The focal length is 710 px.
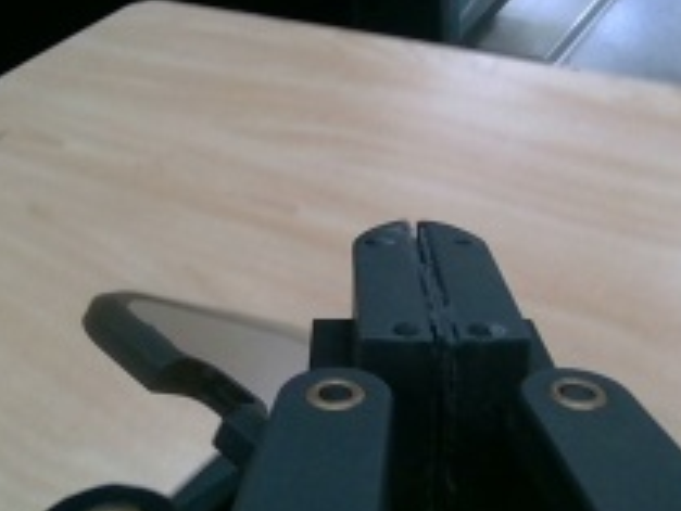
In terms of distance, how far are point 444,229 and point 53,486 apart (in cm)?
20.3

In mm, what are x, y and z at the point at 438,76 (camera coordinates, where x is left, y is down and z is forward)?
(-62, -114, 448)

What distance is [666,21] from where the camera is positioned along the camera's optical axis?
1871 millimetres

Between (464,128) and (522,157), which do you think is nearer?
(522,157)

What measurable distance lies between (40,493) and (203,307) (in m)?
0.098

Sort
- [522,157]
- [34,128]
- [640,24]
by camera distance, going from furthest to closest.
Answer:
[640,24], [34,128], [522,157]

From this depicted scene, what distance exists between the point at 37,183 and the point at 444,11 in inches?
49.53

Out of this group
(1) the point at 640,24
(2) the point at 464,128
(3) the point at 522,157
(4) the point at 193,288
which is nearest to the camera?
(4) the point at 193,288

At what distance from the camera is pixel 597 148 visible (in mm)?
369

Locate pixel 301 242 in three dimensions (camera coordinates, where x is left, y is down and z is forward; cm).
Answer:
(1.9, -0.6, 34.3)

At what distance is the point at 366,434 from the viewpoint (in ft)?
0.216

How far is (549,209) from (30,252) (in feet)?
0.854

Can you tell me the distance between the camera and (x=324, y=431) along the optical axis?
6.7 cm

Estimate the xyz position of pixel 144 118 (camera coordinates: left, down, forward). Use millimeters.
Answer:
(125, -88, 454)

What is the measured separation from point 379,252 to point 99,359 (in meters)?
0.225

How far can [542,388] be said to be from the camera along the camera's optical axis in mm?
73

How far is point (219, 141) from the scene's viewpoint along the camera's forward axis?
423 millimetres

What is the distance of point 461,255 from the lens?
0.108 meters

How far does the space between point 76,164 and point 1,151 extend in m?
0.062

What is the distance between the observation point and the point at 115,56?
531 millimetres

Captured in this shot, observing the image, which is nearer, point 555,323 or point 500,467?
point 500,467

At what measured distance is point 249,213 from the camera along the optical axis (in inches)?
14.43

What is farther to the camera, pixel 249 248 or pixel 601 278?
pixel 249 248
